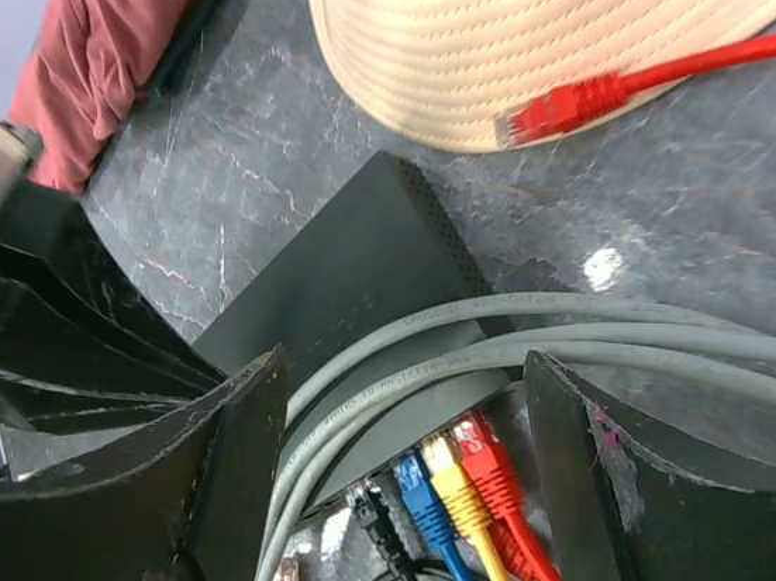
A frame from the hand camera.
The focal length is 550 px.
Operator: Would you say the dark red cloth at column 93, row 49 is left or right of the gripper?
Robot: Left.
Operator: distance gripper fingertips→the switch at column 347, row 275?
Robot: 72 millimetres.
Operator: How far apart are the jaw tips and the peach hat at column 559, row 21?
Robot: 116 millimetres.
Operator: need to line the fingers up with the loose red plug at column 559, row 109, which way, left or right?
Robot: Right.
